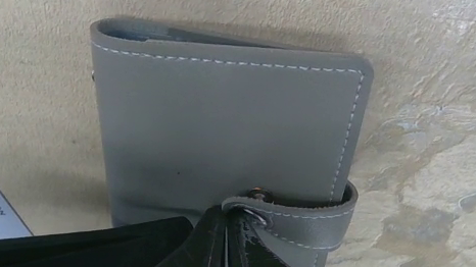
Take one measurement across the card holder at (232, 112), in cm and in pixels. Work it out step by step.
Actual size ≈ 7.5 cm
Edge pixels: (101, 131), (349, 171)
Size in pixels = sqrt((349 - 101)^2 + (171 - 131)^2) = 251 px
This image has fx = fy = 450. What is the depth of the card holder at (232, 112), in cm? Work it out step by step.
Distance = focal length * actual size / size in pixels = 450 * 7.5 / 251 = 13.4 cm
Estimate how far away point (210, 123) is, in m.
0.13
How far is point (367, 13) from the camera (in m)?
0.12
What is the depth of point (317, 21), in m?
0.12
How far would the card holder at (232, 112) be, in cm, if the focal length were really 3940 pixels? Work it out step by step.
Distance = focal length * actual size / size in pixels = 3940 * 7.5 / 251 = 117.7 cm
